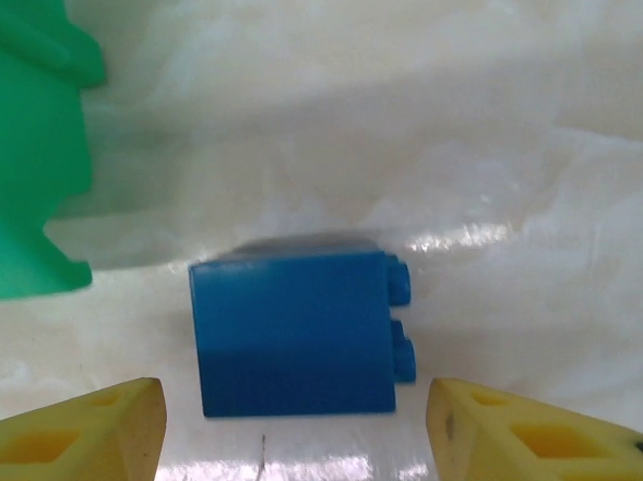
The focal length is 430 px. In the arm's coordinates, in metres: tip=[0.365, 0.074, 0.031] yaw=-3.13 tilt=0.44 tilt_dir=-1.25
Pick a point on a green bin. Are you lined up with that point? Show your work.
Green bin: at (3, 135)
Where the gripper would land: (296, 400)
Offset right in the image ≈ -0.056 m
Offset up in the image ≈ 0.057 m
Image right, in the arm's axes = (cos(yaw), sin(yaw)) = (cos(-3.13), sin(-3.13)) = (-1.000, -0.012)
Image up, in the arm's axes = (-sin(yaw), cos(yaw)) = (0.012, -1.000)
Move = offset right × image right + offset up × image up = -0.056 × (-1.000, -0.012) + 0.057 × (0.012, -1.000) = (0.057, -0.056) m
Target = tip + move = (0.365, 0.074) + (0.057, -0.056) = (0.422, 0.018) m
Length of the move = √(0.057² + (-0.056)²) = 0.080 m
Lined up (within 0.02 m)? 0.080 ≥ 0.02, so no
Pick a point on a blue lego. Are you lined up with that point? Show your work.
Blue lego: at (294, 332)
Where the gripper would land: (296, 400)
Offset right in the image ≈ 0.001 m
Offset up in the image ≈ 0.017 m
Image right, in the arm's axes = (cos(yaw), sin(yaw)) = (cos(-3.13), sin(-3.13)) = (-1.000, -0.012)
Image up, in the arm's axes = (-sin(yaw), cos(yaw)) = (0.012, -1.000)
Move = offset right × image right + offset up × image up = 0.001 × (-1.000, -0.012) + 0.017 × (0.012, -1.000) = (-0.001, -0.017) m
Target = tip + move = (0.365, 0.074) + (-0.001, -0.017) = (0.364, 0.057) m
Length of the move = √((-0.001)² + (-0.017)²) = 0.017 m
Lined up (within 0.02 m)? 0.017 < 0.02, so yes
